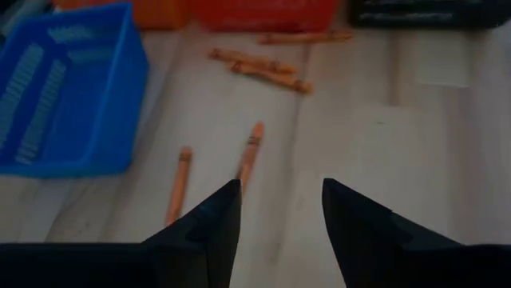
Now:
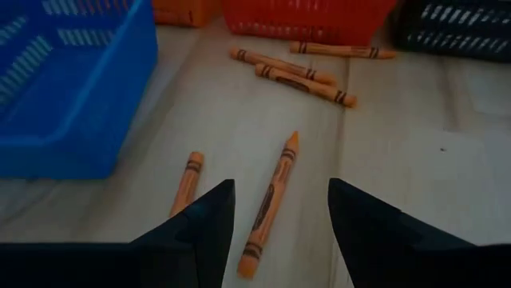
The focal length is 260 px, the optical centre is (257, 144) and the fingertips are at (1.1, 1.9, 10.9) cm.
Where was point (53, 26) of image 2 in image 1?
[63, 51]
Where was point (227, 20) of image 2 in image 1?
[201, 22]
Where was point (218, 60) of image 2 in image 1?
[198, 60]
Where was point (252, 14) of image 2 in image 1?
[222, 15]
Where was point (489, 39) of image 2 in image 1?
[435, 12]
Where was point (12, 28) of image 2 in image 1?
[34, 64]
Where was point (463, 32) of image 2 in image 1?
[408, 8]
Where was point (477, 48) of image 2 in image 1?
[426, 19]
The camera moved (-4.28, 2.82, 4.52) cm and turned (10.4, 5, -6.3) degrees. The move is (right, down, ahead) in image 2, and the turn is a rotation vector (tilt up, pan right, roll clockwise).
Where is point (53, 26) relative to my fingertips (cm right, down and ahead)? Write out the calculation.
Match in image 1: (63, 51)
Lens distortion: small
Corrected for the turn = (63, 51) rotated by (-10.4, -5, 6.3) degrees = (47, 75)
Shift in y = 75 - 26 = 49 px
Pixels from centre = 75 - 144 = -69 px
Depth = (focal length * move down - pixels from centre * move ahead) / shift = (260 * 2.82 - (-69) * 4.52) / 49 = (733.2 - (-311.88)) / 49 = 1045.08 / 49 = 21.3 cm
Right of the camera ≈ -17.0 cm
Down from the camera ≈ -9.7 cm
Offset = (right, down, depth) - fingertips = (-17.0, -9.7, 21.3) - (1.1, 1.9, 10.9) = (-18.1, -11.6, 10.4) cm
Between the fingers? no
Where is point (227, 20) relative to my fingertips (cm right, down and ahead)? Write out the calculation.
Match in image 1: (201, 22)
Lens distortion: small
Corrected for the turn = (201, 22) rotated by (-10.4, -5, 6.3) degrees = (192, 68)
Shift in y = 68 - 20 = 48 px
Pixels from centre = 68 - 144 = -76 px
Depth = (focal length * move down - pixels from centre * move ahead) / shift = (260 * 2.82 - (-76) * 4.52) / 48 = (733.2 - (-343.52)) / 48 = 1076.72 / 48 = 22.4 cm
Right of the camera = (x - centre x) * depth / focal length = (227 - 257) * 22.4 / 260 = -2.6 cm
Down from the camera = (y - centre y) * depth / focal length = (20 - 144) * 22.4 / 260 = -10.7 cm
Offset = (right, down, depth) - fingertips = (-2.6, -10.7, 22.4) - (1.1, 1.9, 10.9) = (-3.7, -12.6, 11.5) cm
Between the fingers? no
